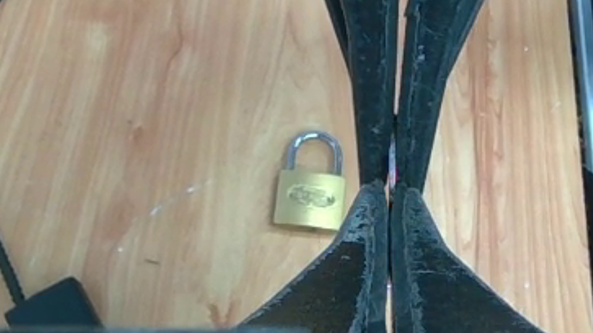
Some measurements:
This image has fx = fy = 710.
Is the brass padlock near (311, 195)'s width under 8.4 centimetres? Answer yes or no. Yes
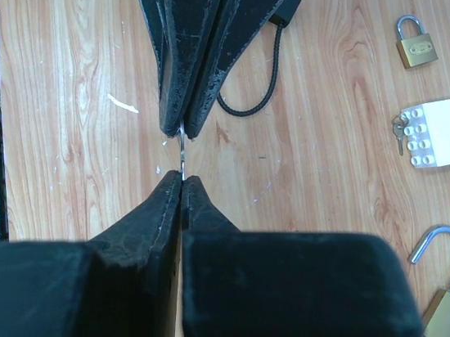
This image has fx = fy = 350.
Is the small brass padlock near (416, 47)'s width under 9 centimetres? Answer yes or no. Yes
